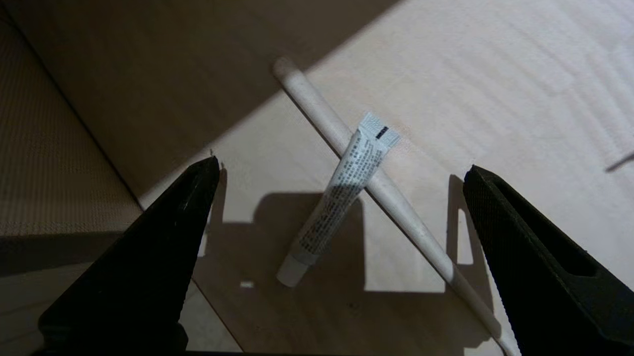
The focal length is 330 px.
* **point (165, 82) distance from lens (inches):** 5.8
* **the toothbrush handle seen at (396, 202) camera range (inches):** 5.4
* **camera-to-tube seen at (341, 197) distance (inches):** 5.3
* **point (313, 282) depth value (inches):** 5.3
* **point (601, 125) depth (from camera) (inches):** 5.6
